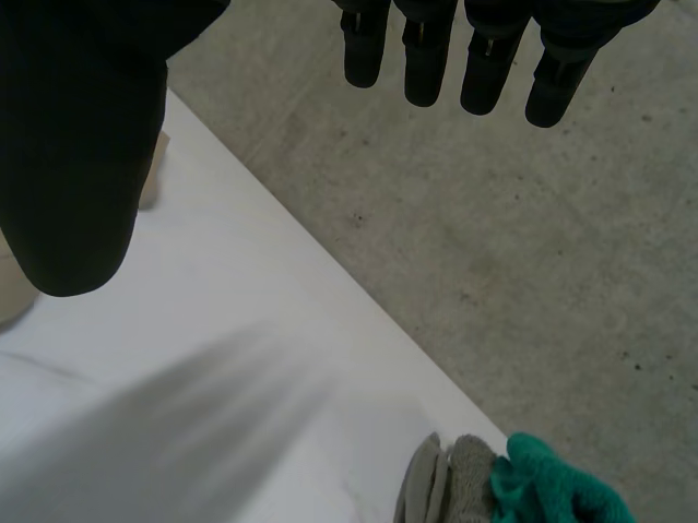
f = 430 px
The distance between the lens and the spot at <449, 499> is 0.342 m.
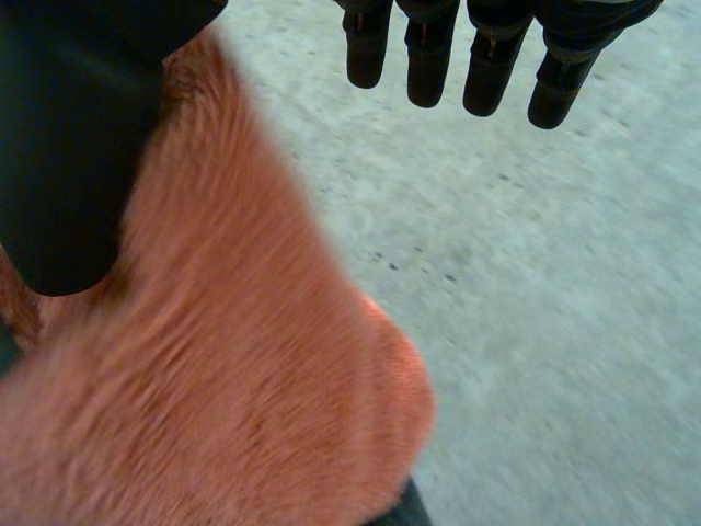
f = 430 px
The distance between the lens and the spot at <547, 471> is 0.545 m.
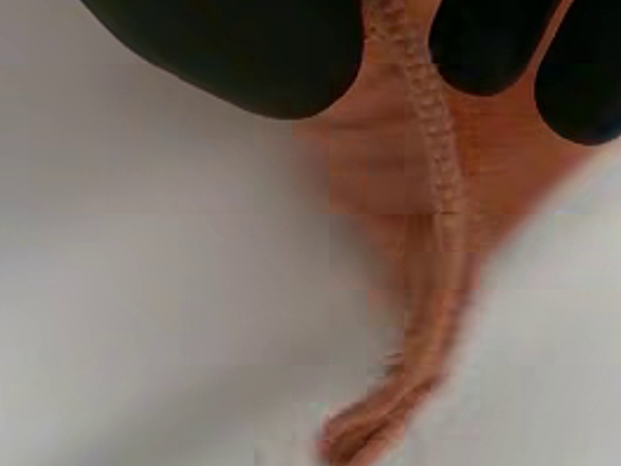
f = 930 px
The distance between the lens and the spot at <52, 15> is 0.178 m.
